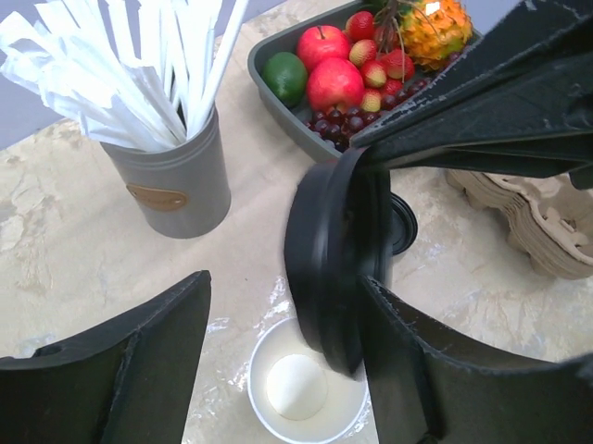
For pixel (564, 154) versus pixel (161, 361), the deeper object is pixel (564, 154).
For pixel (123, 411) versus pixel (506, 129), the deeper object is pixel (506, 129).
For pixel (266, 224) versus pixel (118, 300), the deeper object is pixel (266, 224).
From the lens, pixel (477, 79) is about 10.4 centimeters away.
